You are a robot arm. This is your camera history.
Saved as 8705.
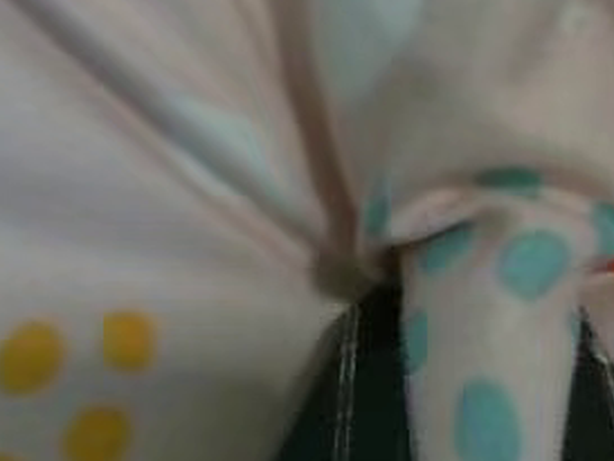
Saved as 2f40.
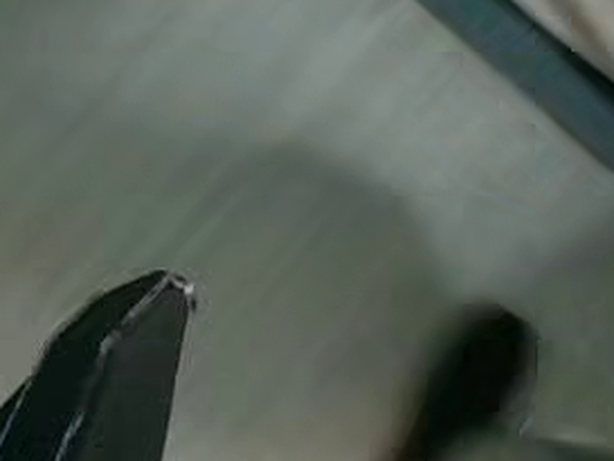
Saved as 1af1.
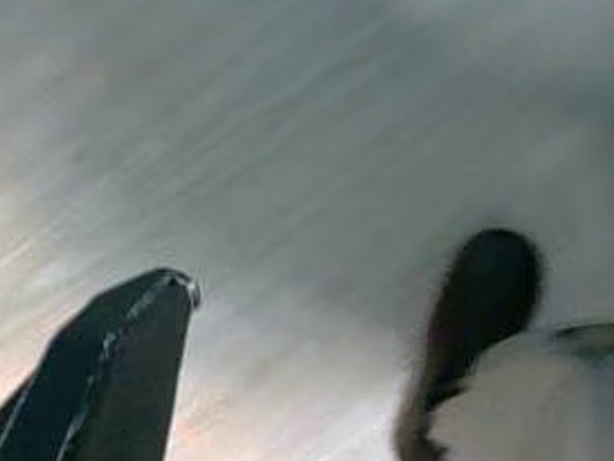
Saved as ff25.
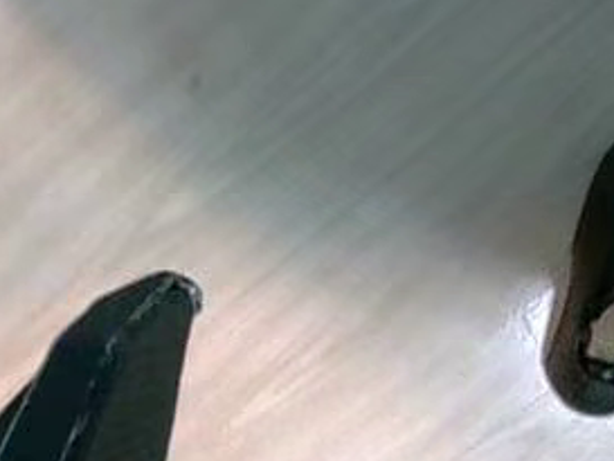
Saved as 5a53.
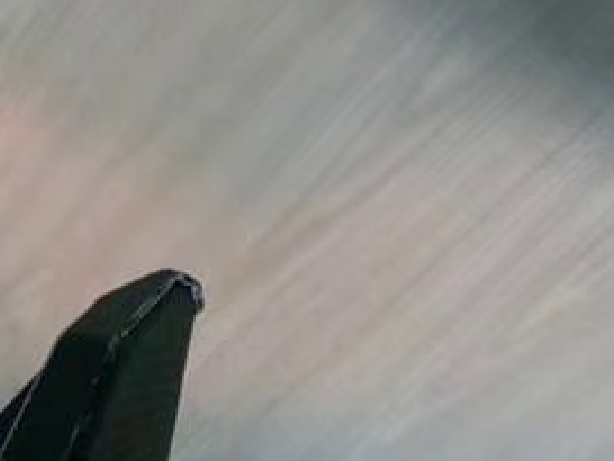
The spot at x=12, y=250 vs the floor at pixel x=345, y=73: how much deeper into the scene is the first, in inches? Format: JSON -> {"value_in": 4.6}
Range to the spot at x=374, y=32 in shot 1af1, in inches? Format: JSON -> {"value_in": 25.3}
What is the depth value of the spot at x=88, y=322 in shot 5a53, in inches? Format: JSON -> {"value_in": 3.8}
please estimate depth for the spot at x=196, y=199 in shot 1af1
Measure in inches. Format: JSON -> {"value_in": 26.0}
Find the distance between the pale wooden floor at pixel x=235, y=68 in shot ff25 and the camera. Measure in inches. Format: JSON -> {"value_in": 24.4}
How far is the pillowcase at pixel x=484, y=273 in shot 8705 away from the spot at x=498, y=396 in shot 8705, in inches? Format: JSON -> {"value_in": 0.4}
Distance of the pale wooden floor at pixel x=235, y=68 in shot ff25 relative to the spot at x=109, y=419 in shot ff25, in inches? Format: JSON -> {"value_in": 21.7}
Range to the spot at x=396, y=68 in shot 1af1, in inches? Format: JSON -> {"value_in": 25.3}
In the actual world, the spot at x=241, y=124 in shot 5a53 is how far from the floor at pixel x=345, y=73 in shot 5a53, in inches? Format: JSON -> {"value_in": 3.0}
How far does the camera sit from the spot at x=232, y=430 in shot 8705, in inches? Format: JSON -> {"value_in": 3.6}
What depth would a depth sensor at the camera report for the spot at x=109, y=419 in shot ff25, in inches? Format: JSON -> {"value_in": 3.4}
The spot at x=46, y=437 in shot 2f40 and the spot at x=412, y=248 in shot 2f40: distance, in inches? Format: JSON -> {"value_in": 23.3}
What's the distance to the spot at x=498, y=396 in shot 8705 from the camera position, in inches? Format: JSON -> {"value_in": 2.7}
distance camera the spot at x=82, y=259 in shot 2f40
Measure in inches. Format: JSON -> {"value_in": 26.5}
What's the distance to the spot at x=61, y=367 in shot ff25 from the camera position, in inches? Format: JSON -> {"value_in": 3.5}
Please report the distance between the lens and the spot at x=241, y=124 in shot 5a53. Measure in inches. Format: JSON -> {"value_in": 22.8}
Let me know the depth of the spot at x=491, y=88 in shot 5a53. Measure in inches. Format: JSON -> {"value_in": 20.7}
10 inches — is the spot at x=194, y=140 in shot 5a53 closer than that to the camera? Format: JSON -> {"value": false}
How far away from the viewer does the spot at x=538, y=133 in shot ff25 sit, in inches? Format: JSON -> {"value_in": 23.4}
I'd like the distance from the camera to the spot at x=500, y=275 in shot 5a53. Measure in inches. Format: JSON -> {"value_in": 22.0}
